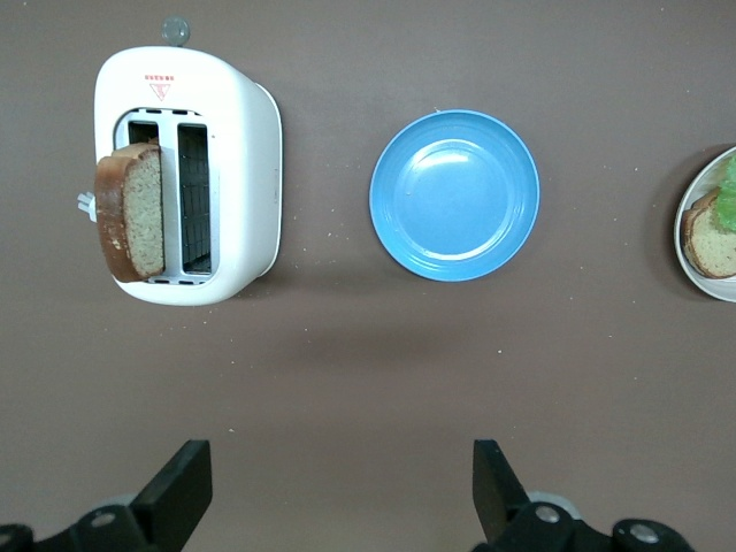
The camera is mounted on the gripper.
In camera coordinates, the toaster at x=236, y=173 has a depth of 380 millimetres.
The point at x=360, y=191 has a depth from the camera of 539 millimetres.
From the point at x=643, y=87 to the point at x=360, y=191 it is 352 millimetres.
